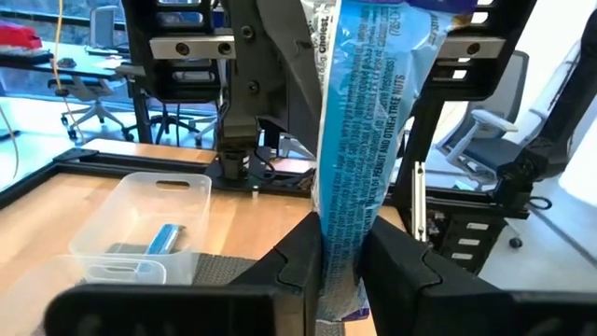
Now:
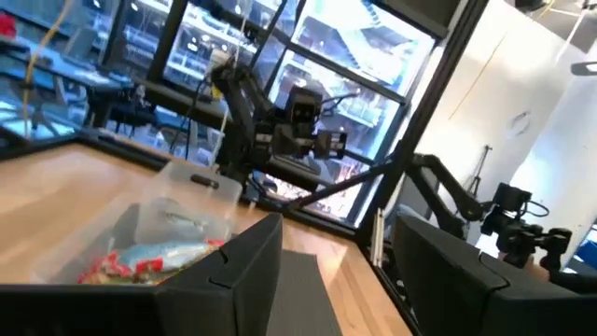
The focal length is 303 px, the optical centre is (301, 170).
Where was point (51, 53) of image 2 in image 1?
[75, 49]
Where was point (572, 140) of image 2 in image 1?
out of view
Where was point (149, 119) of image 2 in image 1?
hidden
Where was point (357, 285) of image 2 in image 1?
hidden
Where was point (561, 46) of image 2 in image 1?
out of view
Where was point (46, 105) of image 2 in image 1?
[102, 96]
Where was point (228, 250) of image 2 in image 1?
on the gripper
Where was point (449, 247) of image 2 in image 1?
on the gripper
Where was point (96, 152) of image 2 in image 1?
[81, 176]
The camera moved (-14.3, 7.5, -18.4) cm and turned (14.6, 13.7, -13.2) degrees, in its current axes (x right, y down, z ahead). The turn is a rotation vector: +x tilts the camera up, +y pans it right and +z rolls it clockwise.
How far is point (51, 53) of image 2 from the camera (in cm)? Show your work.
Same point in image 1: (75, 49)
Lens distortion: small
Corrected for the turn = (75, 49) rotated by (-14.6, -13.7, 13.2) degrees = (1, 54)
Parallax in x = 1 − 51 = -50 px
Pixels from centre = 1 − 301 = -300 px
Depth = (focal length × move right − pixels from centre × move ahead) ÷ parallax = (303 × (-14.3) − (-300) × (-18.4)) ÷ (-50) = (-4332.9 − 5520) ÷ (-50) = -9852.9 ÷ (-50) = 197.1 cm
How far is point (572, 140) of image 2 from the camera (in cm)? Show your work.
Same point in image 1: out of view, so can't triangulate
Depth ≈ 276.0 cm
